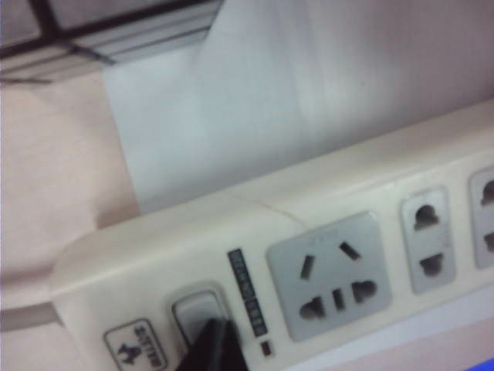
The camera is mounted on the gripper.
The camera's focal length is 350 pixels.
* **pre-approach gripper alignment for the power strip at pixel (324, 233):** 0.029 metres to the right / 0.019 metres up
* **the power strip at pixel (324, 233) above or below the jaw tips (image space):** above
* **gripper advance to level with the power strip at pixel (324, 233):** 0.017 metres
